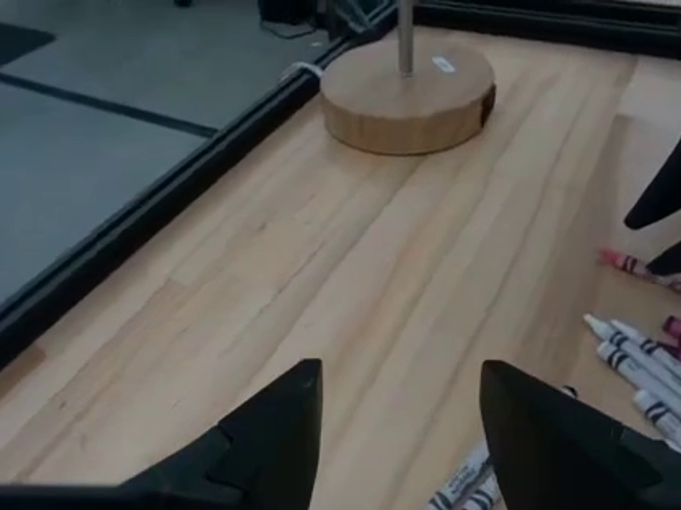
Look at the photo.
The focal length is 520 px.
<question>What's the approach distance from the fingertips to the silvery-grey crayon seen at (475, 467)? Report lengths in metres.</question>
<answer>0.090 m.</answer>
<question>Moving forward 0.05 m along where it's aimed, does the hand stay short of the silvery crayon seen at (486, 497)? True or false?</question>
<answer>True.</answer>
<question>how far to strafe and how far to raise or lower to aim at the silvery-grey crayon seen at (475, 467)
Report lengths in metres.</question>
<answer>0.040 m to the right / 0.091 m down.</answer>
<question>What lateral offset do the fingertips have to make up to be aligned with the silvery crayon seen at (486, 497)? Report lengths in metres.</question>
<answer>0.043 m to the right.</answer>
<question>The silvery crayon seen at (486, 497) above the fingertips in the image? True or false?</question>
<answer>False.</answer>
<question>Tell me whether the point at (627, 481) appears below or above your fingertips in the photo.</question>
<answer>Below.</answer>
